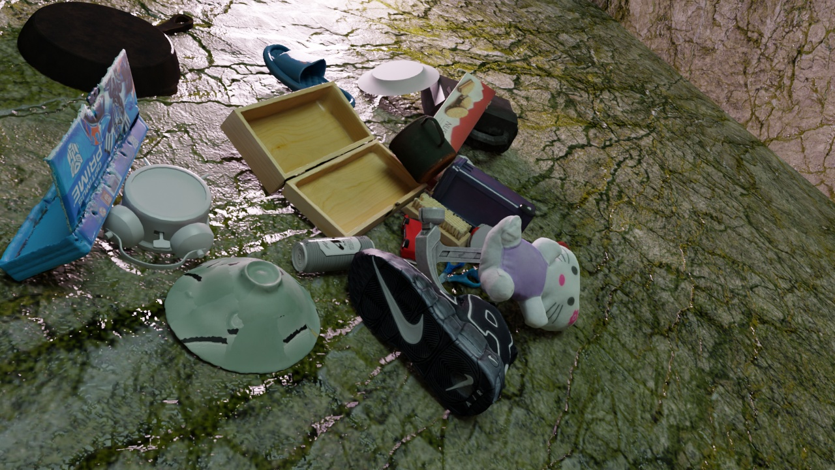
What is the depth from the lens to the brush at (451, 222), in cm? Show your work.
Edges: (410, 202), (467, 245)
Physical size across the line of sight ≈ 11.3 cm
Size in the image = √((467 - 410)² + (245 - 202)²) = 71 px
Focal length ≈ 600 px
Depth = focal length × physical size / size in the image = 600 × 11.3 / 71 = 95.5 cm
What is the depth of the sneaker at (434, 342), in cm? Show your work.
Edges: (356, 253), (498, 398)
Physical size across the line of sight ≈ 25.8 cm
Size in the image = √((498 - 356)² + (398 - 253)²) = 203 px
Depth = focal length × physical size / size in the image = 600 × 25.8 / 203 = 76.3 cm
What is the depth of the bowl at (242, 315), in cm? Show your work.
Edges: (166, 317), (319, 317)
Physical size across the line of sight ≈ 17.0 cm
Size in the image = 319 - 166 = 153 px
Depth = focal length × physical size / size in the image = 600 × 17.0 / 153 = 66.7 cm
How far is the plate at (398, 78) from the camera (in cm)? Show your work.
Edges: (357, 81), (439, 73)
Physical size across the line of sight ≈ 17.2 cm
Size in the image = √((439 - 357)² + (81 - 73)²) = 82 px
Depth = focal length × physical size / size in the image = 600 × 17.2 / 82 = 125.9 cm
